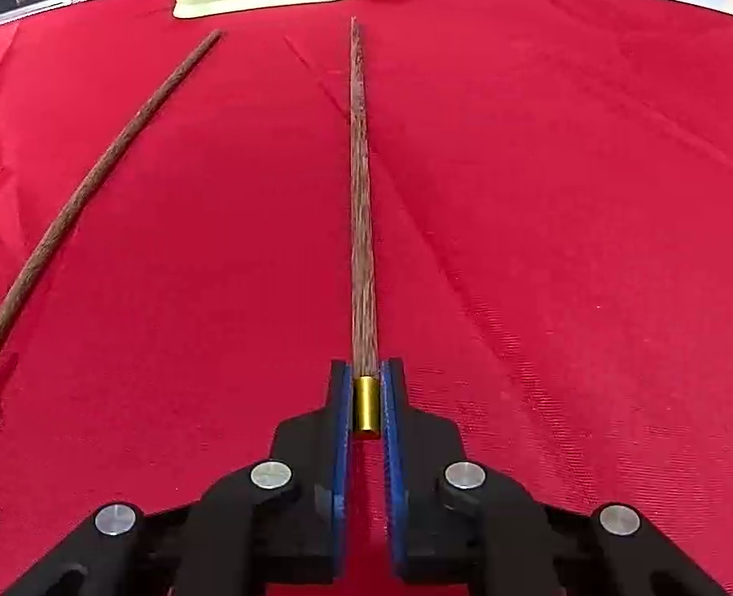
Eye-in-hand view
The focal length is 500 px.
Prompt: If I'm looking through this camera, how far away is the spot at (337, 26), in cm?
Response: Its depth is about 27.9 cm.

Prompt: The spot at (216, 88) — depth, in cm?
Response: It's about 24.0 cm away.

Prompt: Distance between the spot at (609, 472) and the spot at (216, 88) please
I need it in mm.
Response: Roughly 246 mm.

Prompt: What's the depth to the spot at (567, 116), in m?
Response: Its depth is about 0.210 m.

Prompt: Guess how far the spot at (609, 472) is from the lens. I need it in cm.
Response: I'd estimate 11.7 cm.

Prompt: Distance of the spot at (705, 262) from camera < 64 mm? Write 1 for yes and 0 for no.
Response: 0

